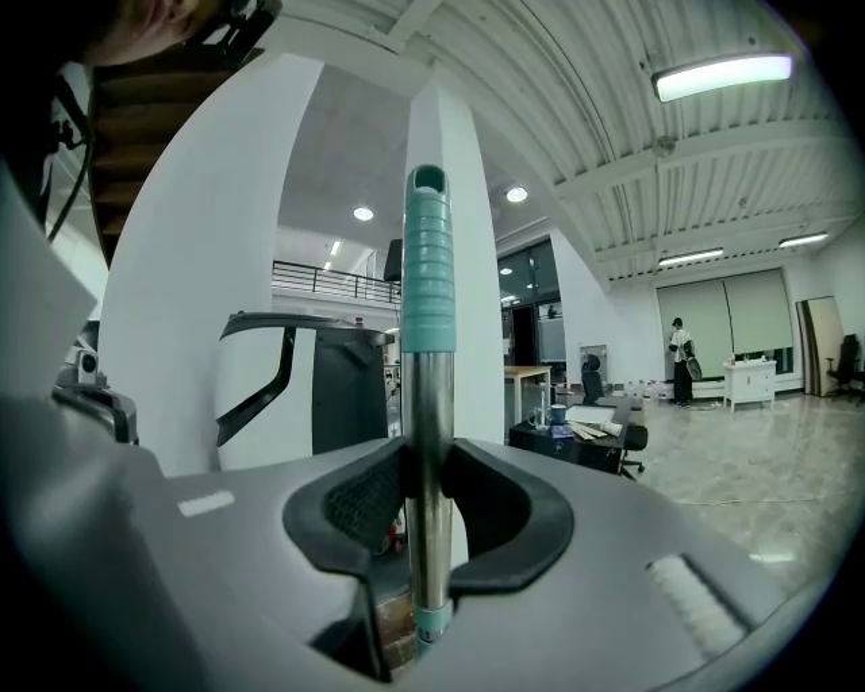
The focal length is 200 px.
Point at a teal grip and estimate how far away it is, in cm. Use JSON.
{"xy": [427, 257], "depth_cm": 9.7}
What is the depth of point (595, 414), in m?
0.940
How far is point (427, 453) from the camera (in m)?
0.089
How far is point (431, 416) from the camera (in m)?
0.091
